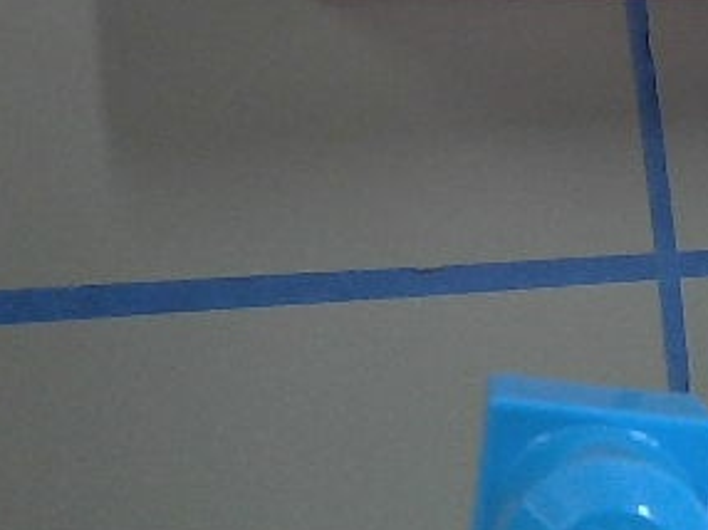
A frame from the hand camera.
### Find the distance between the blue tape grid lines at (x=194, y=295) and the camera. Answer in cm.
36.3 centimetres

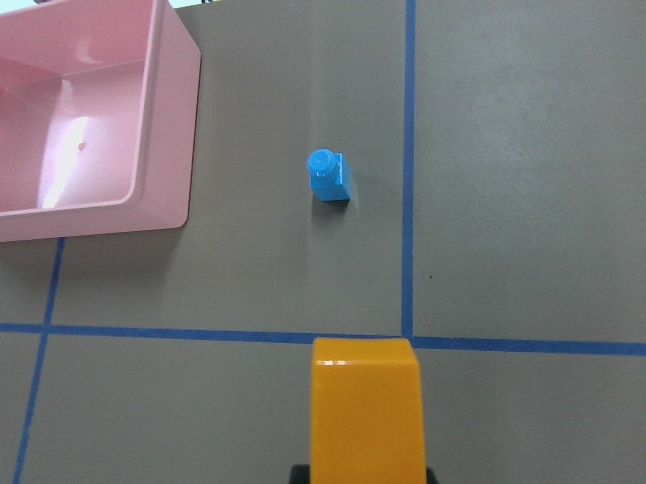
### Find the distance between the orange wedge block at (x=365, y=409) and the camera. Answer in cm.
13.1 centimetres

